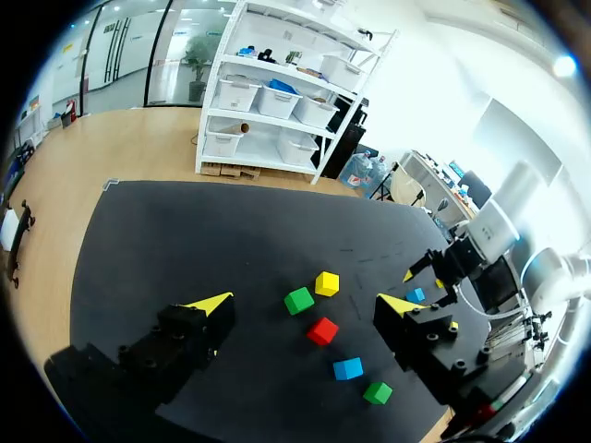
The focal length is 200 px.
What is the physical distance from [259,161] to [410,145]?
2485 millimetres

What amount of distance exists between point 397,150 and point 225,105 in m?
2.59

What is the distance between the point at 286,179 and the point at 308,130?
520 millimetres

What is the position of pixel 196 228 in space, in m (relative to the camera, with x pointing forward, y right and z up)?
(0.301, -0.187, -0.005)

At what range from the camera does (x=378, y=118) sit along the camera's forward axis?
7.293 feet

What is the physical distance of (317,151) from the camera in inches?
72.06

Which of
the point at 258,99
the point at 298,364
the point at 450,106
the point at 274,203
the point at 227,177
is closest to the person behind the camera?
the point at 298,364

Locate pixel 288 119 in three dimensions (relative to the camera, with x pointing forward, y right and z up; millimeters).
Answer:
(1335, -121, 816)

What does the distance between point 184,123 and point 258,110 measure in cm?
132.8

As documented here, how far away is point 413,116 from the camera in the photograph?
2.26 metres

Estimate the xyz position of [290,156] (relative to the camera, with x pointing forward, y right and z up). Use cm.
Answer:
(162.0, -12.1, 60.4)

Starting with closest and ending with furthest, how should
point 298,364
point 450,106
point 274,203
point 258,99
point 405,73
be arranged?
point 298,364 < point 274,203 < point 258,99 < point 405,73 < point 450,106

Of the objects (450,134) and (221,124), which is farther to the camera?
(450,134)

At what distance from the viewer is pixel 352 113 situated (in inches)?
55.67

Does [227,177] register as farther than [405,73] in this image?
No

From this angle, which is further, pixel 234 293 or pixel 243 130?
pixel 243 130

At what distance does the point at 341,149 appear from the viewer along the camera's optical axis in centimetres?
184.2

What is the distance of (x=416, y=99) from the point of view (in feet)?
6.73

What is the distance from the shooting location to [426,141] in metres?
2.61

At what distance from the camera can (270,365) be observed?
20.9cm

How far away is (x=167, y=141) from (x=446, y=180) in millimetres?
3464

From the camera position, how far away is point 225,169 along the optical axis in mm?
1464

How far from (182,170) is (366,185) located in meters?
1.94
